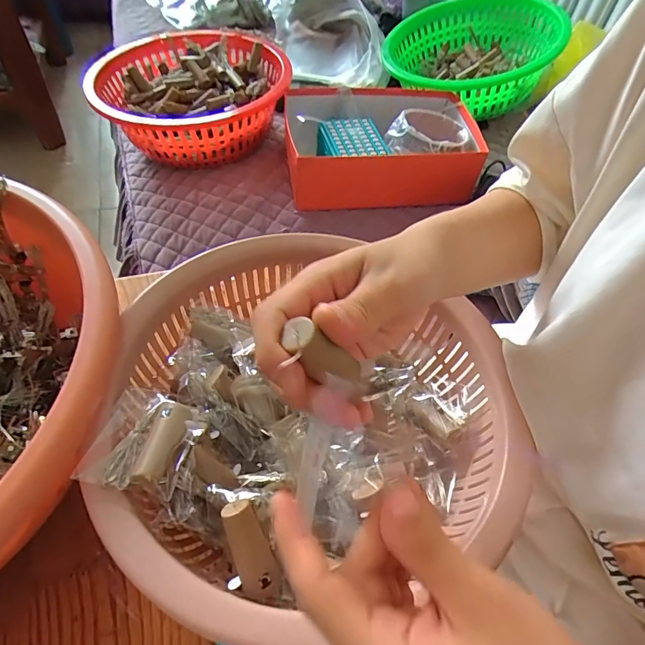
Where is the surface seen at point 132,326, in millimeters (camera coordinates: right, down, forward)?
(-136, 3, 311)

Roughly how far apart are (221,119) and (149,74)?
0.236 m

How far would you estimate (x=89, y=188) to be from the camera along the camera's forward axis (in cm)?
138.5

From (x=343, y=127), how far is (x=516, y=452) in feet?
2.035

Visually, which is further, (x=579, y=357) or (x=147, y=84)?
(x=147, y=84)

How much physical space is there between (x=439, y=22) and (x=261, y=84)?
0.496m

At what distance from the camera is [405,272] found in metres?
0.199

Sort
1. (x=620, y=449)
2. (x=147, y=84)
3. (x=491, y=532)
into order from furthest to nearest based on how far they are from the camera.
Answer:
(x=147, y=84) > (x=491, y=532) > (x=620, y=449)

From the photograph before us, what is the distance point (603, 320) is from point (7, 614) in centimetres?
41.9

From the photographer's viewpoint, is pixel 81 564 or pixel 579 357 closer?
pixel 579 357

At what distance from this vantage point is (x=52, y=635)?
296 mm

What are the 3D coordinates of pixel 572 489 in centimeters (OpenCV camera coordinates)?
(14.8, 9.9, 25.9)

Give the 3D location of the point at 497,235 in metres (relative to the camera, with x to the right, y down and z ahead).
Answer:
(0.118, -0.059, 0.293)

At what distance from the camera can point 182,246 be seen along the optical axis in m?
0.652

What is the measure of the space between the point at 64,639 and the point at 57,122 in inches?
63.81

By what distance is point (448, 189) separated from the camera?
0.717 meters

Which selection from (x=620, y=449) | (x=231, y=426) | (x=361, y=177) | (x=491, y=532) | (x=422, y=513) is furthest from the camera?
(x=361, y=177)

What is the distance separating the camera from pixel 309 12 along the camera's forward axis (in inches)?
42.05

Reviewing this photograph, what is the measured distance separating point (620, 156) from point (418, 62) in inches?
35.94

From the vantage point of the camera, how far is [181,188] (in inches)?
27.90

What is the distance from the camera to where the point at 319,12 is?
1.049 metres

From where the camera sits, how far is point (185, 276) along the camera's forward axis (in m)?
0.339

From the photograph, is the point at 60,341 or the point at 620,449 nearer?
the point at 620,449
